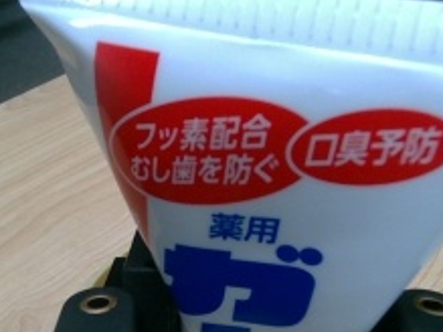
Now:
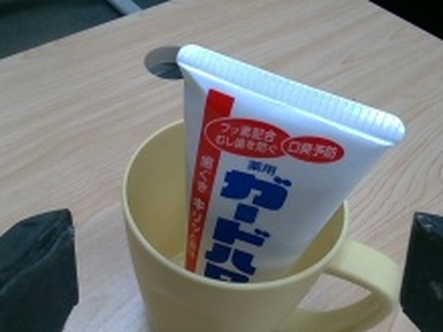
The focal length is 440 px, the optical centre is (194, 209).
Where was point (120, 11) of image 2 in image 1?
hidden
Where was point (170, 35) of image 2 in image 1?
hidden
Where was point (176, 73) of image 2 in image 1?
hidden
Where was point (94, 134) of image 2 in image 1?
[79, 200]
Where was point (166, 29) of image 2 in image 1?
hidden
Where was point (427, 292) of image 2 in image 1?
on the gripper
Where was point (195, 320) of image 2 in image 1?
out of view
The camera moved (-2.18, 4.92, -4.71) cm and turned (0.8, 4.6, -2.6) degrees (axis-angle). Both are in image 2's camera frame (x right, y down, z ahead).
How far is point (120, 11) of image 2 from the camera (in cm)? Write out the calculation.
In image 1: hidden, so can't triangulate
Estimated depth ~ 153.6 cm
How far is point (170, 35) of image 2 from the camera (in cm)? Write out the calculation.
In image 1: hidden, so can't triangulate
Estimated depth ~ 40.5 cm
